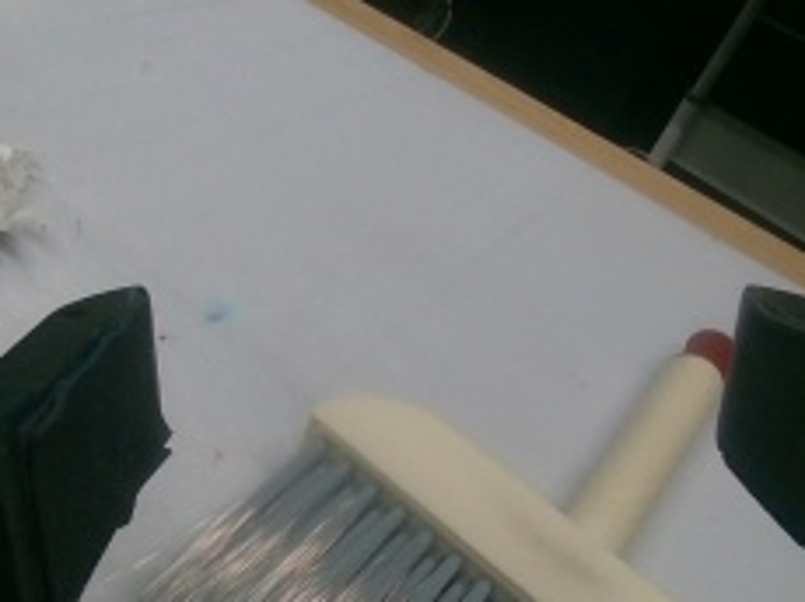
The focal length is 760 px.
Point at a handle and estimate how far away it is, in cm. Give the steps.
Location: (656, 435)
Edge pixels: (629, 417), (684, 453)
Size in pixels = √((684 − 629)² + (453 − 417)²) = 66 px
Physical size ≈ 2.3 cm
Depth = focal length × physical size / size in pixels = 760 × 2.3 / 66 = 26.5 cm
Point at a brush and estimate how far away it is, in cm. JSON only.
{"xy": [393, 596], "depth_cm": 18.8}
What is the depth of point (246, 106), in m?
0.38
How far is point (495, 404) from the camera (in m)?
0.27
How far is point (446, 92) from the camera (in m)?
0.47
